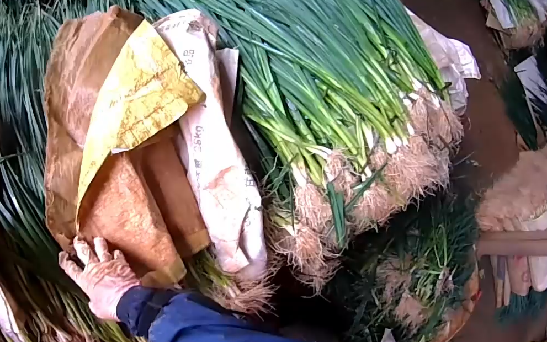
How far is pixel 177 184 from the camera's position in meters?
0.588

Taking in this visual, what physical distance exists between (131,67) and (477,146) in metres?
2.180

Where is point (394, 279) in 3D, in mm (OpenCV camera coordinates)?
(473, 409, 1196)

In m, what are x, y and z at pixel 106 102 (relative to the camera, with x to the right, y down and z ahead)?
(-0.258, -0.108, 0.476)

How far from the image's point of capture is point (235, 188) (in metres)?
0.571

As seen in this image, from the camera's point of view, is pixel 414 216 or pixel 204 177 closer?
pixel 204 177

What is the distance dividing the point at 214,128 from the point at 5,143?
375 mm

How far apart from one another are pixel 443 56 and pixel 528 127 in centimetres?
238.2

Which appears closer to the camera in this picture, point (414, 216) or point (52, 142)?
point (52, 142)

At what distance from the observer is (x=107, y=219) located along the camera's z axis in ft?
1.607

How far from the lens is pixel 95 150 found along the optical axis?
446 millimetres

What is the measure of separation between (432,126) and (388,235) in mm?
693

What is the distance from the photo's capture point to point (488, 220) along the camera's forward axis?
5.938ft

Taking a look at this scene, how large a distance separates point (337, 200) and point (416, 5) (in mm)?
2024

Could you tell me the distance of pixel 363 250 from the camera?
49.73 inches

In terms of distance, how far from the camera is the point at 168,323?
33.0 cm

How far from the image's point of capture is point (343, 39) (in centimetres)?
63.1

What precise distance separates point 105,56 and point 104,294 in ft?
1.372

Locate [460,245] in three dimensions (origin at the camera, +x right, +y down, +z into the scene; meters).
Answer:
(0.904, 0.348, 1.414)

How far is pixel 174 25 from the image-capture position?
0.559 m
